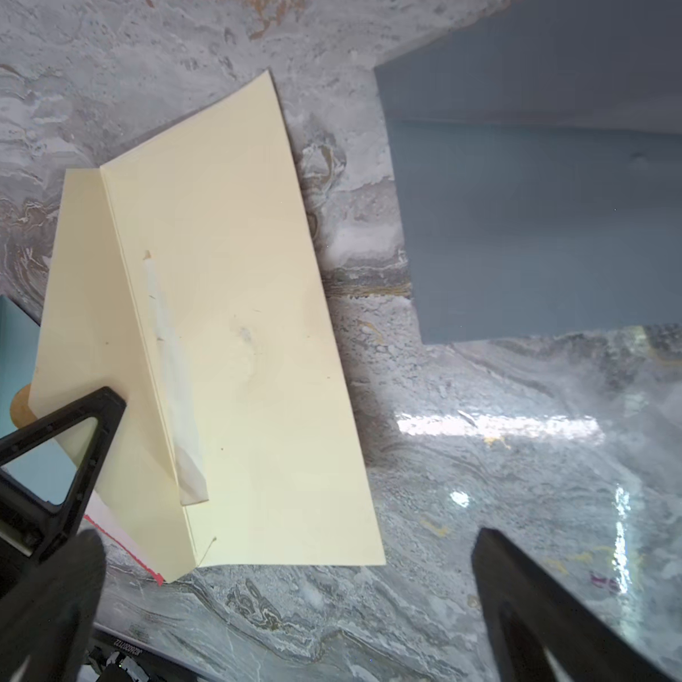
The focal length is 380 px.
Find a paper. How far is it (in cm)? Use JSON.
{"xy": [195, 202], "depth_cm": 20.5}
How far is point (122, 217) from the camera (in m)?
0.225
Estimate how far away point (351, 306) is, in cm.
18.9
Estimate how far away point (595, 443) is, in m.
0.162
